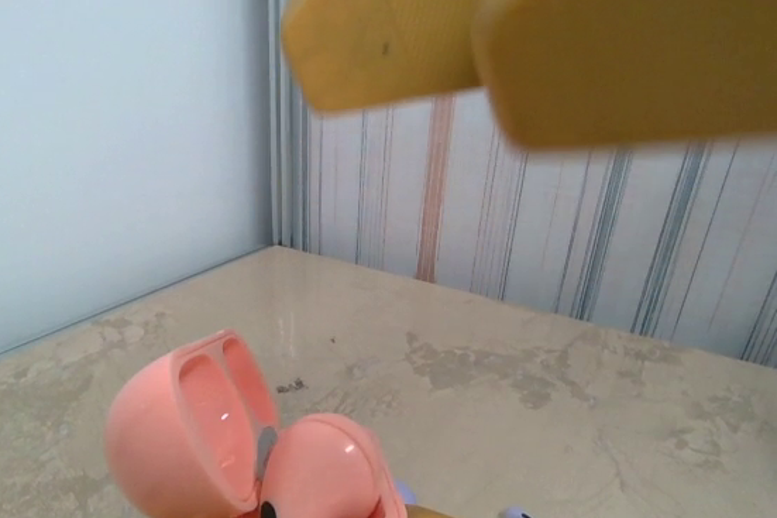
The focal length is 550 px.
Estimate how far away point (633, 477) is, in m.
0.412
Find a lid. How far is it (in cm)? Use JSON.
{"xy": [186, 425], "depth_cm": 5.8}
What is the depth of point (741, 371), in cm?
55.2
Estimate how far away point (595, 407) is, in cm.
49.4
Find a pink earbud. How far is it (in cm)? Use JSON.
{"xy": [317, 490], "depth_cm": 6.6}
